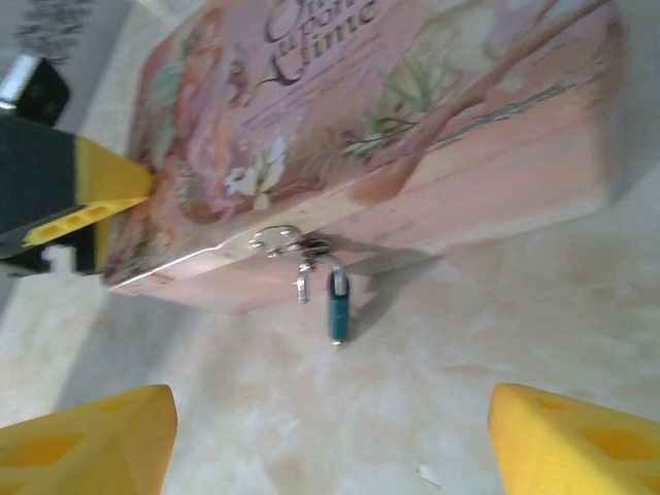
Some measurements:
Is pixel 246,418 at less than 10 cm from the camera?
no
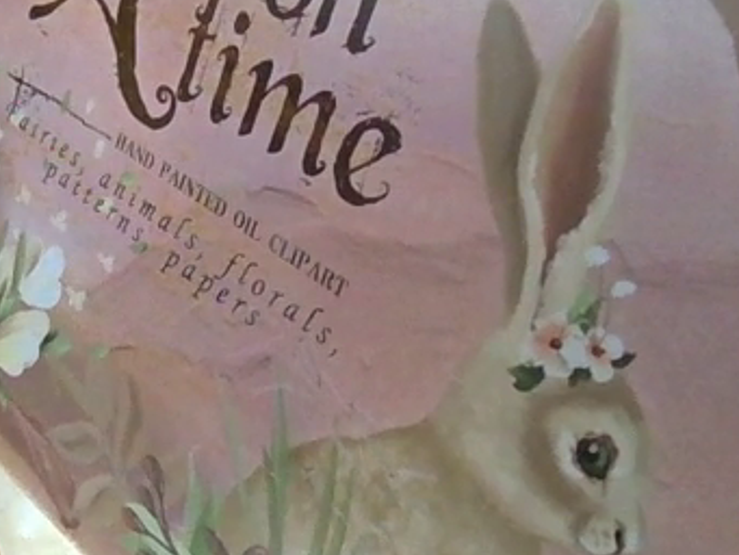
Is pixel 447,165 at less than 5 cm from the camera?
no
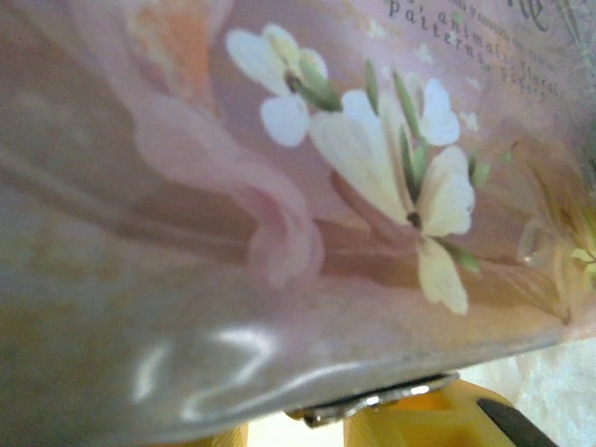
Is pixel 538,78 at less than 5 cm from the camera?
no
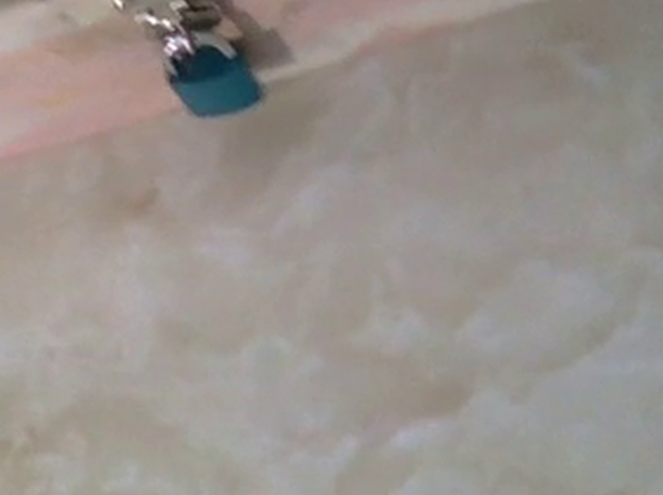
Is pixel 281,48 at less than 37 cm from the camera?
yes
